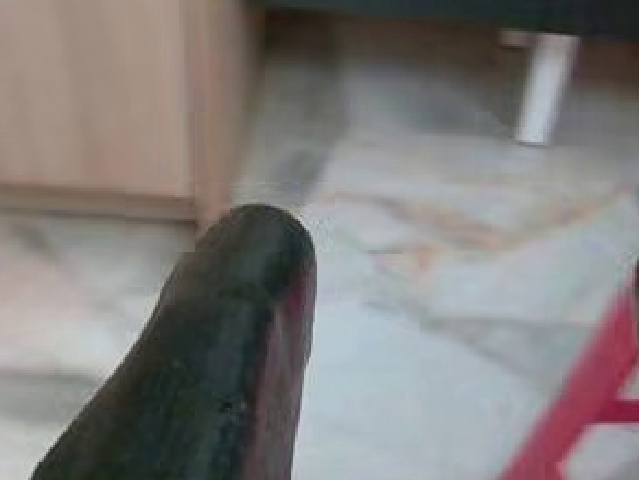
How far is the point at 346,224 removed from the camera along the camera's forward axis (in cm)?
100.4

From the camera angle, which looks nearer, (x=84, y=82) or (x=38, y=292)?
(x=84, y=82)

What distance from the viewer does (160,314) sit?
0.078 metres

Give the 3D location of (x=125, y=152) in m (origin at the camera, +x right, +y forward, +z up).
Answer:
(-0.179, 0.849, 0.081)

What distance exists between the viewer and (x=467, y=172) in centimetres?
108.6

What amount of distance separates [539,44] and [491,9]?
152mm

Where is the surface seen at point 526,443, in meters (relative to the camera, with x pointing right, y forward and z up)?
(0.163, 0.693, -0.162)

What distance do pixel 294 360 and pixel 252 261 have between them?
0.011m

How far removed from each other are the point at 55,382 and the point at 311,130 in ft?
1.488

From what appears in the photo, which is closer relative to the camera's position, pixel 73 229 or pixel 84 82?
pixel 84 82

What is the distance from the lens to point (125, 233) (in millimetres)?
964

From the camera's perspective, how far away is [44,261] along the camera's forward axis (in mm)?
932

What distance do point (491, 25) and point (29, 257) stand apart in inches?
20.89

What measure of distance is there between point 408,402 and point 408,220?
25.0cm

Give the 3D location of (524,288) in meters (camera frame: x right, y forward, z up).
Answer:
(0.222, 0.950, -0.053)

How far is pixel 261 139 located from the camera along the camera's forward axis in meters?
1.104

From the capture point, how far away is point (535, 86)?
1071mm

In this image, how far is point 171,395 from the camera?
0.065m

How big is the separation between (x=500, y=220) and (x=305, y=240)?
0.947 metres

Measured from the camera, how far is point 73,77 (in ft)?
2.601
